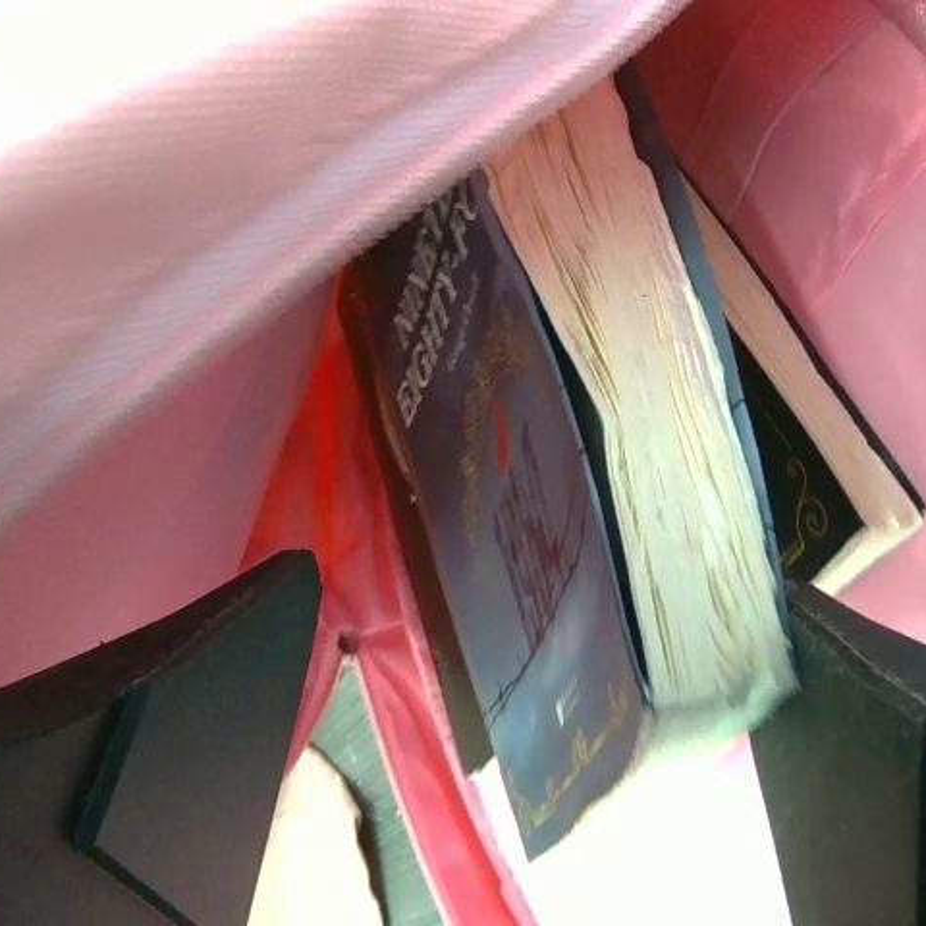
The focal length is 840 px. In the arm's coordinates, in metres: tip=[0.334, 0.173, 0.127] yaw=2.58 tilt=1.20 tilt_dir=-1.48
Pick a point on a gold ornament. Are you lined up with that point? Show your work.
Gold ornament: pixel (797, 492)
Spot straight below the gripper: (517, 574)
Offset right in the picture: about 0.011 m
Offset up in the picture: about 0.013 m
Picture right, in the arm's axes = (cos(yaw), sin(yaw)) = (cos(2.58), sin(2.58)) = (-0.846, 0.533)
Picture up, in the arm's axes = (-sin(yaw), cos(yaw)) = (-0.533, -0.846)
Move = offset right * picture right + offset up * picture up = 0.011 * (-0.846, 0.533) + 0.013 * (-0.533, -0.846) = (-0.016, -0.005) m
Goal = tip + move = (0.334, 0.173) + (-0.016, -0.005) = (0.318, 0.168) m
Length of the move = sqrt((-0.016)^2 + (-0.005)^2) = 0.017 m
Lined up (within 0.02 m)? 0.017 < 0.02, so yes
